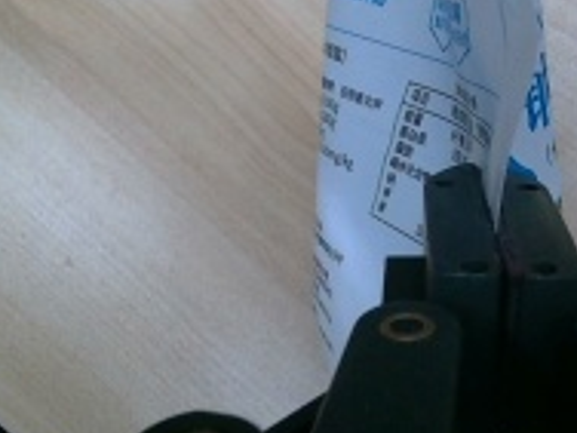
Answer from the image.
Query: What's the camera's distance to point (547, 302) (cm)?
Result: 7.4 centimeters or so.
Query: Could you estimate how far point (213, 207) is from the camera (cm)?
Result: Somewhere near 22.8 centimeters.
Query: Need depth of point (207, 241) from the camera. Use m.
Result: 0.228 meters, roughly.
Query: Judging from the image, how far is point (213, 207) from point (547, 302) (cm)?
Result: Around 16.3 centimeters.
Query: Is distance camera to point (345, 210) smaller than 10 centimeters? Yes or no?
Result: no
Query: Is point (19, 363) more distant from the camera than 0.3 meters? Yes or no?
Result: no
